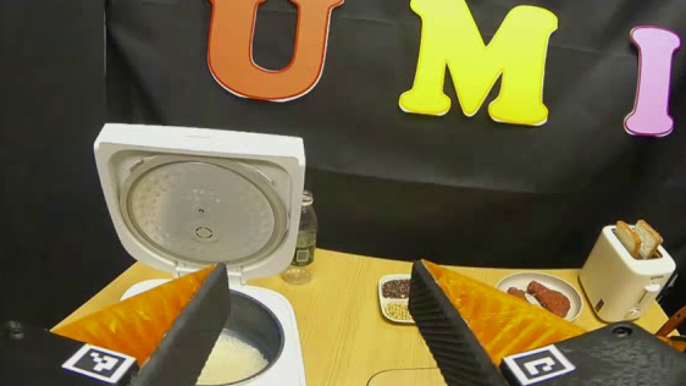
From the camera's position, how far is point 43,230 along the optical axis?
2.384 ft

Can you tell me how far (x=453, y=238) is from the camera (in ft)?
3.00

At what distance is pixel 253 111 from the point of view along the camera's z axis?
83.5cm

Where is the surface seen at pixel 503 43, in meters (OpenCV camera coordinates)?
(0.350, -0.344, 0.723)

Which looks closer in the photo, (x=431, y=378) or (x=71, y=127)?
(x=431, y=378)

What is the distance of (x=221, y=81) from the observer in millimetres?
810

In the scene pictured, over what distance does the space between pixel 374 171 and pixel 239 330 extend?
0.50 metres

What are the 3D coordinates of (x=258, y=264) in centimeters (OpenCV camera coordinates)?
(-10.6, 10.8, 49.0)

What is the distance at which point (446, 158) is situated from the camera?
84.0 cm

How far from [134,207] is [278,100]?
49.3cm

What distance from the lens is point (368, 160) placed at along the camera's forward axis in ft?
2.81

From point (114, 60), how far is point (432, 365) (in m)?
0.98

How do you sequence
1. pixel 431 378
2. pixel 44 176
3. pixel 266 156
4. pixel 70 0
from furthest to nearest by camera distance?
pixel 44 176 → pixel 70 0 → pixel 431 378 → pixel 266 156

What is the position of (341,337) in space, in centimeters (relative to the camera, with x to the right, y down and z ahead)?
(-0.2, 27.2, 60.0)

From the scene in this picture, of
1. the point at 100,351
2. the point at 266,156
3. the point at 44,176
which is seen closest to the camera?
the point at 100,351

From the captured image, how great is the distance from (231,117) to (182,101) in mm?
129

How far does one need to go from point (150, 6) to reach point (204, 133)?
613 mm

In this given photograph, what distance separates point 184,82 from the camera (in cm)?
81.1

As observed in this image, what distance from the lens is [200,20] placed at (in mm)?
752

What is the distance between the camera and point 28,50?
56.5 cm

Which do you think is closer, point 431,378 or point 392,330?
point 431,378

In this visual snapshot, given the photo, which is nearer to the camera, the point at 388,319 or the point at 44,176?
the point at 388,319

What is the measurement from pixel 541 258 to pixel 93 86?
1207 mm
